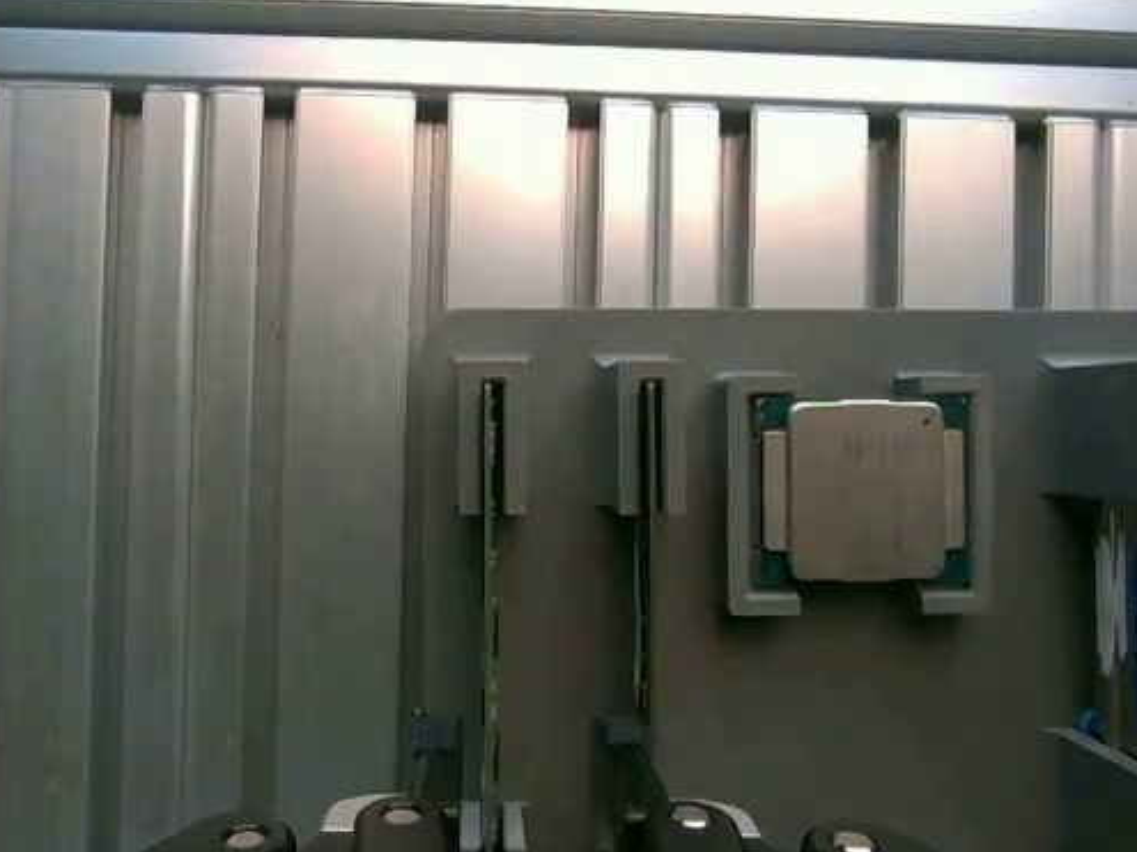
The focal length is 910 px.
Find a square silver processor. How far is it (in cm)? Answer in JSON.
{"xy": [864, 488], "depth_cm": 21.4}
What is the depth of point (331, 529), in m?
0.232
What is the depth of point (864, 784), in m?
0.227
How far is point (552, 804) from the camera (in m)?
0.224
